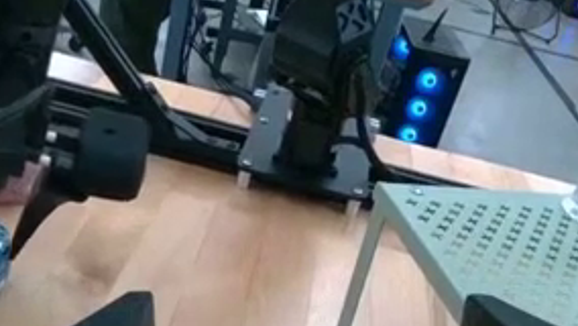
**Could you figure out which of the point at x=17, y=96 and the point at x=253, y=227 is farther away? Reply in plain English.**
The point at x=253, y=227 is further.

**the depth at the point at x=418, y=86? In centimeters, please. Reply in plain English.**
Around 258.6 centimetres.

**quick q: the point at x=29, y=123 under 60 centimetres from the cam? (Y/N)**
Y.

**Which is closer to where the photo was taken from, the point at x=43, y=17 or the point at x=554, y=23? Reply in plain English.**
The point at x=43, y=17, by the look of it.

**Is the gap between the camera and the point at x=180, y=184 smaller than 80 centimetres? (Y/N)**
Y.

**Not the pixel distance, the real one: how far is the point at x=418, y=86 from the point at x=43, y=17? In centimeters, please. Reply in plain English.**
Straight line: 234.8 centimetres.

**Kindly provide the distance between the point at x=29, y=123 and the point at x=253, y=227. In centimeters, please. Reply in plain English.**
I get 27.4 centimetres.

